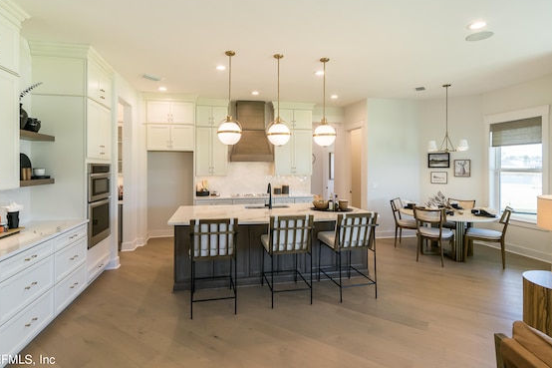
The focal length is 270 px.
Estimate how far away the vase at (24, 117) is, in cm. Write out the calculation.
Opposite edges: (21, 103), (22, 129)
Actual span ≈ 25.7 cm
Span in the image = √((22 - 21)² + (129 - 103)²) = 26 px
Distance = focal length × actual span / span in the image = 270 × 25.7 / 26 = 266.9 cm
